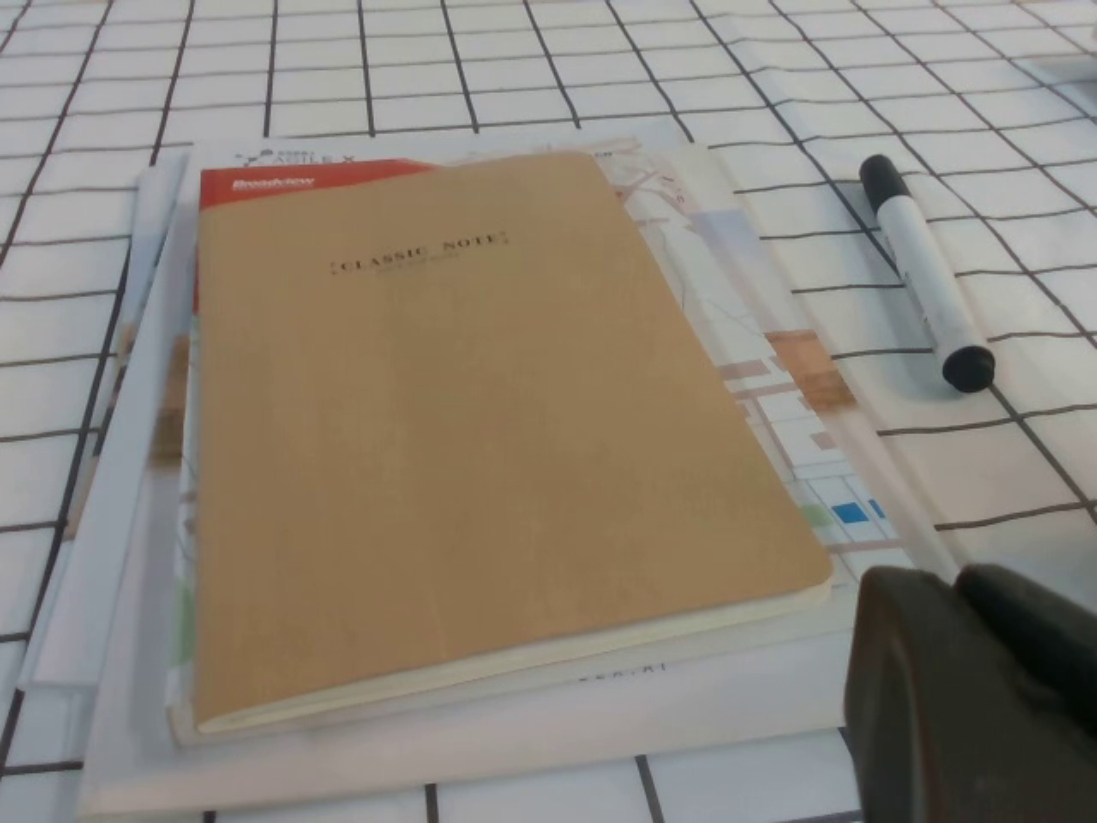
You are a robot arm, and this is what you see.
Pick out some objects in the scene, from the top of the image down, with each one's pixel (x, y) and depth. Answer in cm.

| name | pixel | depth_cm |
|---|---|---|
| large printed magazine | [683, 203] | 41.5 |
| white paper booklet | [686, 220] | 37.5 |
| black and white marker | [967, 362] | 33.4 |
| brown notebook | [463, 424] | 27.4 |
| white paper booklet | [69, 643] | 25.4 |
| white paper booklet | [134, 765] | 23.0 |

